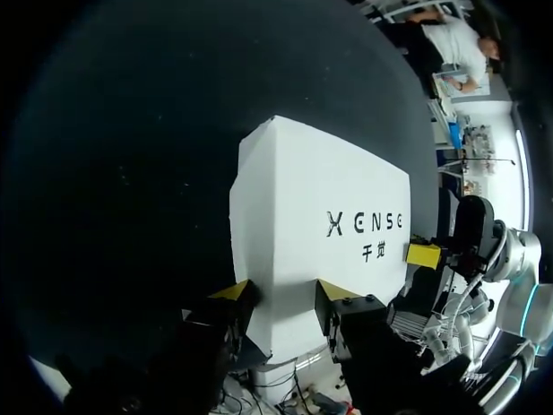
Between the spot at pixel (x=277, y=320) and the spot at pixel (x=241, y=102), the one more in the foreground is the spot at pixel (x=277, y=320).
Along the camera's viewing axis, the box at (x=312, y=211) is 0.11 m out.
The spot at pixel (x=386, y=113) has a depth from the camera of 0.24 m.
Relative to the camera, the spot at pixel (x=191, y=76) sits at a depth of 0.10 m.
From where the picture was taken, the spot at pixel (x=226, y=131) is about 0.12 m away.
